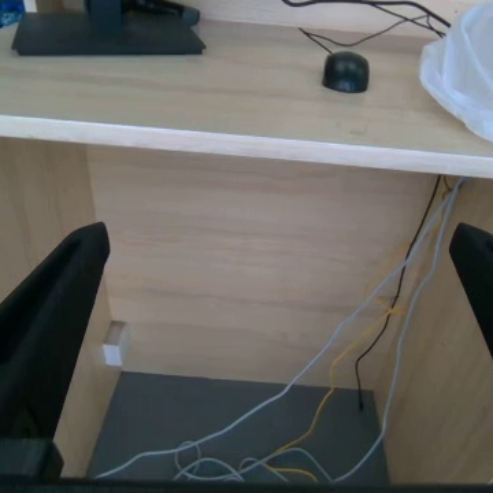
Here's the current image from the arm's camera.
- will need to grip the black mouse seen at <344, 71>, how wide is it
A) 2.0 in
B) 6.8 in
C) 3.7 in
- A
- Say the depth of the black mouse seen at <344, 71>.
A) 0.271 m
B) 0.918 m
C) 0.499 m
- C
